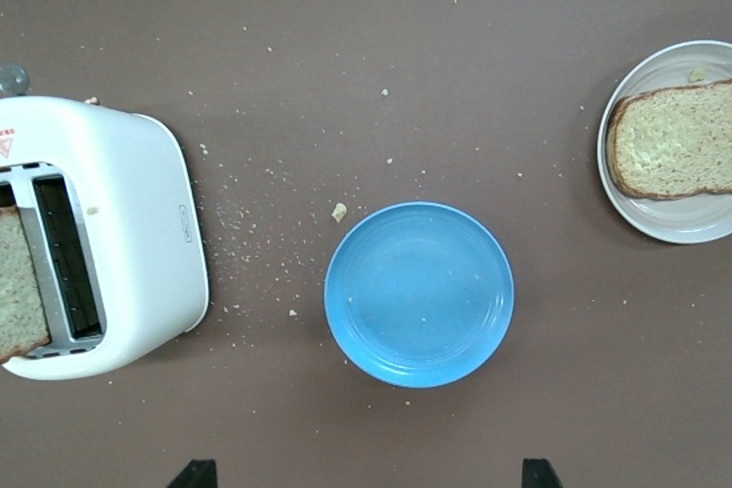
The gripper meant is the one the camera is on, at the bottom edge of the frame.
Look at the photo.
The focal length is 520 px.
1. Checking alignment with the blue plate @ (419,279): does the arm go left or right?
right
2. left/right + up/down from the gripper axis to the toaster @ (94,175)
left: 22.4 centimetres; up: 11.7 centimetres
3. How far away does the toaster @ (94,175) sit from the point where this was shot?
about 38.7 centimetres
